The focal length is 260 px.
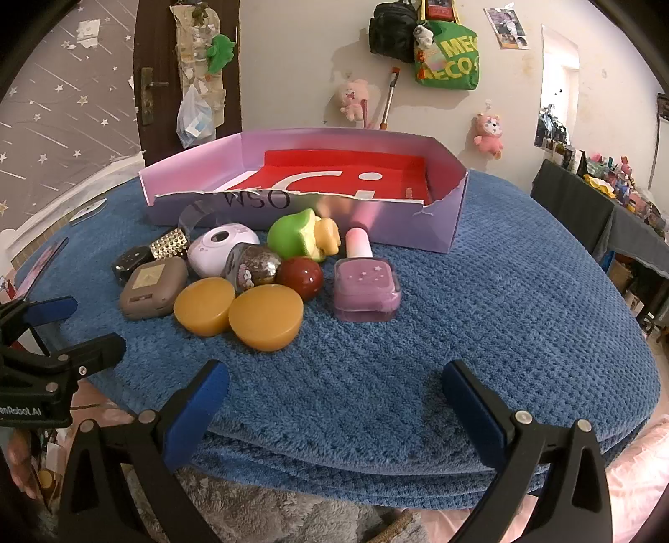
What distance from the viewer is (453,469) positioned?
0.079 metres

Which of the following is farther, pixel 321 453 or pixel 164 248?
pixel 164 248

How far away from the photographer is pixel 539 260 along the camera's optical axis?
189mm

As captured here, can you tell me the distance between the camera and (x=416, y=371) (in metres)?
0.113

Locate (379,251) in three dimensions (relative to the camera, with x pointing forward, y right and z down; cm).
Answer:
(19.0, 3.3, -2.9)

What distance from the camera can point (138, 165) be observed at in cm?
62.3

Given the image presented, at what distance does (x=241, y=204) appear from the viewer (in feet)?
0.629

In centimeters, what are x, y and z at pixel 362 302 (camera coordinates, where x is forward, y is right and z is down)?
(13.5, 1.4, 0.7)

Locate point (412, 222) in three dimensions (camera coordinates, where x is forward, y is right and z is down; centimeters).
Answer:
(17.7, 5.7, -5.0)

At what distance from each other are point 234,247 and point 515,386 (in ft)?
0.595

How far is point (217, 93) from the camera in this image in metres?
0.907

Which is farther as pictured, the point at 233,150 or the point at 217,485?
the point at 233,150

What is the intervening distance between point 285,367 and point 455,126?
148.7 centimetres

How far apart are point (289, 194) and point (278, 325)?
10.7 cm

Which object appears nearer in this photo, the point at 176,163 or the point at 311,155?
the point at 176,163

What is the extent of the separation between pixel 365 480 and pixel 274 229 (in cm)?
15.3

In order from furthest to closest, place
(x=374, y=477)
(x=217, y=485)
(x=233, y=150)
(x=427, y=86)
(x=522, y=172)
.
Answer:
1. (x=522, y=172)
2. (x=427, y=86)
3. (x=233, y=150)
4. (x=217, y=485)
5. (x=374, y=477)

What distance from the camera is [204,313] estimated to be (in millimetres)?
121

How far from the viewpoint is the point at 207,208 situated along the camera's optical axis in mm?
199

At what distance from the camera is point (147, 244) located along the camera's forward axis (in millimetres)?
209

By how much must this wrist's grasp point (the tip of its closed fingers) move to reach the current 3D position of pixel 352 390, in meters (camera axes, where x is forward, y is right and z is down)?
(-0.022, 0.006, 0.008)

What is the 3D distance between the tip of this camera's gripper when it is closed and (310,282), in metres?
0.044

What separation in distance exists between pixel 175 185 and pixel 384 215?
0.854 ft

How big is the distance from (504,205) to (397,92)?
116.0 centimetres

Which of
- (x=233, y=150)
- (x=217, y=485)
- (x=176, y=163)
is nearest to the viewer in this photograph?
(x=217, y=485)

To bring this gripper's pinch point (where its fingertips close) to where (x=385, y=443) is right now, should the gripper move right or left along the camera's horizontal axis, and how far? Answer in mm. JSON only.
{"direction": "right", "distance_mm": 19}

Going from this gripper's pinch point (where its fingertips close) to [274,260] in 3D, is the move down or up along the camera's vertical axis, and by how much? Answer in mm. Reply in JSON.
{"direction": "up", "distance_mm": 54}
